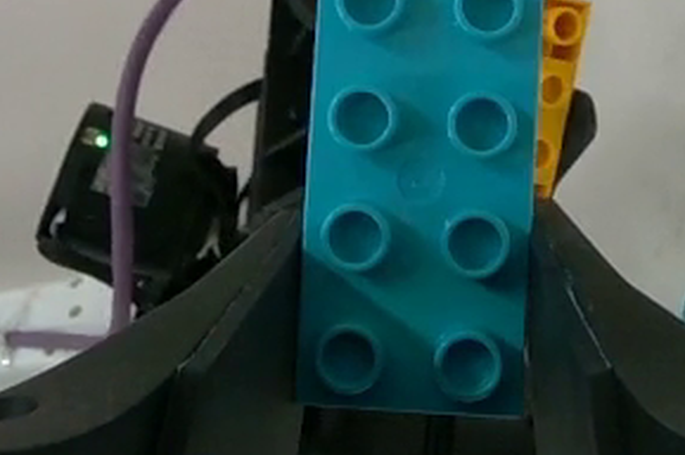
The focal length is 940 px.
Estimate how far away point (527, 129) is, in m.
0.131
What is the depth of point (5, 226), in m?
0.772
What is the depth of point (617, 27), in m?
0.653
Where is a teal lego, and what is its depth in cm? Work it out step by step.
Position in the image: (430, 39)
Edge pixels: (308, 177), (531, 188)
Apparent size = √((531 − 308)² + (188 − 177)²) = 223 px
True size ≈ 3.1 cm
Distance = focal length × true size ÷ apparent size = 940 × 3.1 ÷ 223 = 13.1 cm
